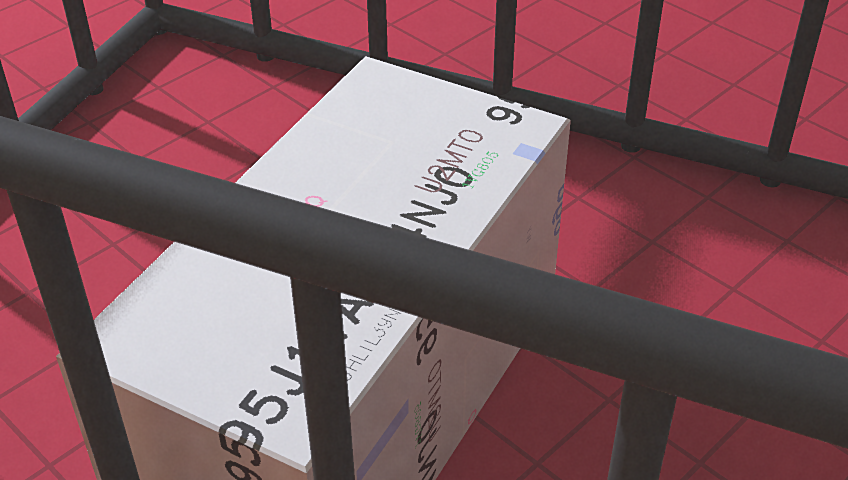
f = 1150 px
### i need the depth for the box at (406, 373)
(in cm) Number only.
25.8

### Which is farther out, the spot at pixel (780, 370) or the spot at pixel (656, 5)?
spot at pixel (656, 5)

### The spot at pixel (718, 406) vs the spot at pixel (13, 147), which is nearer the lens?
spot at pixel (718, 406)

### Am I right that the spot at pixel (138, 386) is closer to the camera than the spot at pixel (786, 332), or not?
yes

### What is the depth value of the spot at pixel (745, 410) in cm? Number only.
14.0

### Please estimate how far the spot at pixel (786, 332) lies from the box at (406, 373). (in cm) Number only.
14.2

### Estimate, in the real 3D scene, the distance from the spot at pixel (718, 406) to the spot at pixel (780, 370). (in cm) Number only.
0.9

